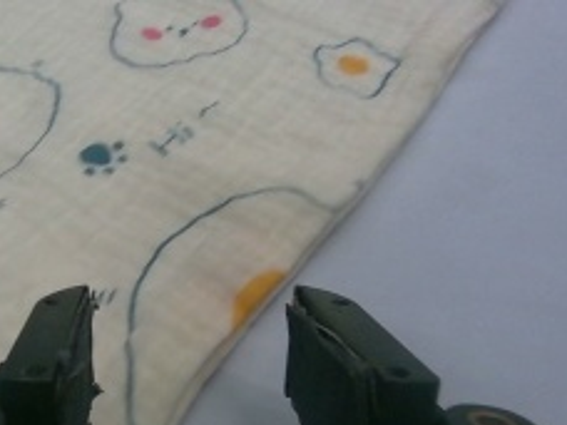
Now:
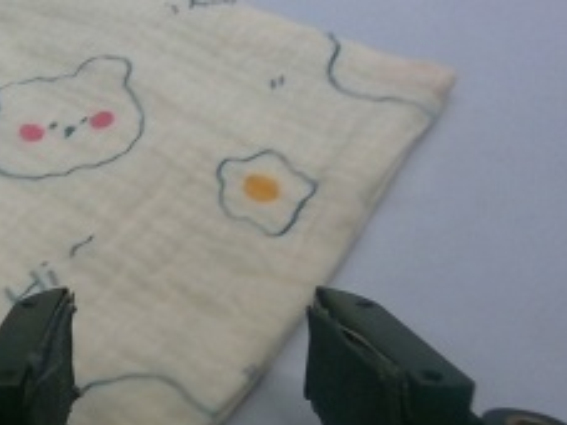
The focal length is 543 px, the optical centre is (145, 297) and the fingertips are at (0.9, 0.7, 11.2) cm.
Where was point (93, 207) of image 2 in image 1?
[213, 83]
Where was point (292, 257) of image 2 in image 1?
[384, 109]
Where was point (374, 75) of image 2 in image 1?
out of view
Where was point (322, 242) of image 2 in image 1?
[409, 97]
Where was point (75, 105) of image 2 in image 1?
[186, 13]
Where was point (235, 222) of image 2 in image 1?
[333, 89]
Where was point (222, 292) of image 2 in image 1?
[329, 135]
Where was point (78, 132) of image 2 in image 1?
[191, 32]
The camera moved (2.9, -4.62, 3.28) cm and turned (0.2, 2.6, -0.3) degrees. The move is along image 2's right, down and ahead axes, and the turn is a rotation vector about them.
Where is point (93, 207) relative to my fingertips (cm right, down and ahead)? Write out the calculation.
Match in image 1: (213, 83)
Lens distortion: small
With the camera's turn undone = (213, 83) rotated by (-0.2, -2.6, 0.3) degrees = (189, 86)
Shift in y = 86 - 207 = -121 px
Pixels from centre = 86 - 297 = -211 px
Depth = (focal length * move down - pixels from centre * move ahead) / shift = (543 * (-4.62) - (-211) * 3.28) / (-121) = (-2508.66 - (-692.08)) / (-121) = -1816.58 / (-121) = 15.0 cm
Right of the camera = (x - centre x) * depth / focal length = (93 - 145) * 15.0 / 543 = -1.4 cm
Down from the camera = (y - centre y) * depth / focal length = (207 - 297) * 15.0 / 543 = -2.5 cm
From the fingertips = (right, down, depth) - fingertips = (-1.4, -2.5, 15.0) - (0.9, 0.7, 11.2) = (-2.3, -3.2, 3.8) cm
If I closed now, would that point be between the fingertips? no
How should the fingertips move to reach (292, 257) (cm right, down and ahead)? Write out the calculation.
Match in image 1: (384, 109)
Lens distortion: small
With the camera's turn undone = (384, 109) rotated by (-0.2, -2.6, 0.3) degrees = (356, 116)
Shift in y = 116 - 257 = -141 px
Pixels from centre = 116 - 297 = -181 px
Depth = (focal length * move down - pixels from centre * move ahead) / shift = (543 * (-4.62) - (-181) * 3.28) / (-141) = (-2508.66 - (-593.68)) / (-141) = -1914.98 / (-141) = 13.6 cm
Right of the camera = (x - centre x) * depth / focal length = (292 - 145) * 13.6 / 543 = 3.7 cm
Down from the camera = (y - centre y) * depth / focal length = (257 - 297) * 13.6 / 543 = -1.0 cm
From the fingertips = (right, down, depth) - fingertips = (3.7, -1.0, 13.6) - (0.9, 0.7, 11.2) = (2.8, -1.7, 2.4) cm
If I closed now, would that point be between the fingertips? no
